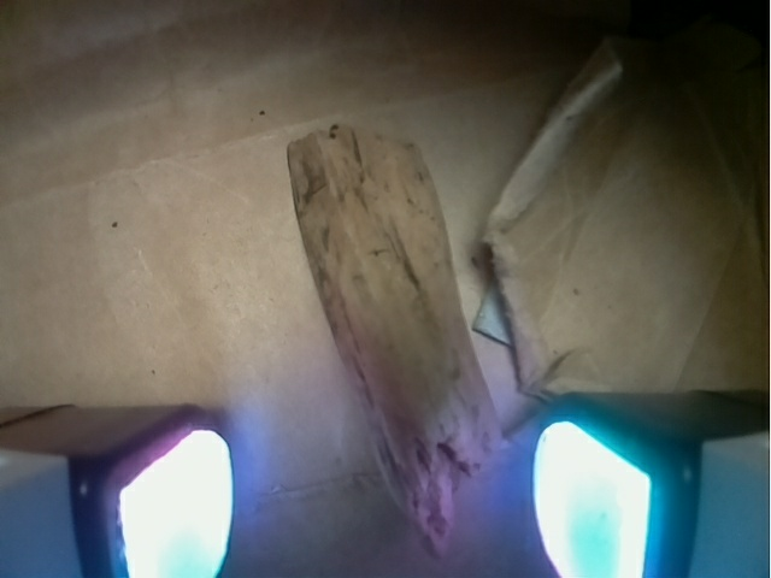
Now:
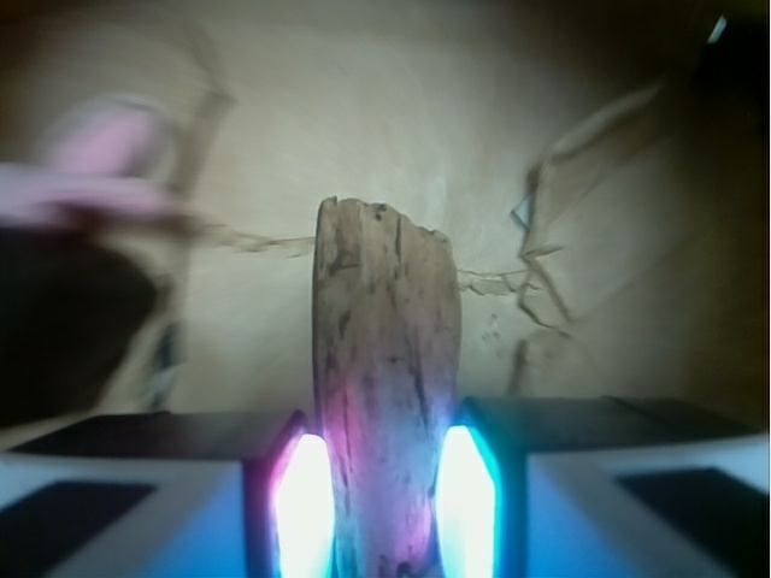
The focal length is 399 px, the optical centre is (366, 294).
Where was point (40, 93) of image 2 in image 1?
out of view
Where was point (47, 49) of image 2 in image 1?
out of view
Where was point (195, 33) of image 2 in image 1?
out of view
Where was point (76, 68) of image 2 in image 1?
out of view
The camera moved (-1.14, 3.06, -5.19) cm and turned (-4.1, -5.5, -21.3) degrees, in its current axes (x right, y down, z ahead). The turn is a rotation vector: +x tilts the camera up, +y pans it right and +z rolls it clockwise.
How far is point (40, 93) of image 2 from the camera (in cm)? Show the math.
Match in image 1: out of view, so can't triangulate
Estimated depth ~ 10.3 cm
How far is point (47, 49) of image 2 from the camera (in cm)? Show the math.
Match in image 1: out of view, so can't triangulate
Estimated depth ~ 10.3 cm
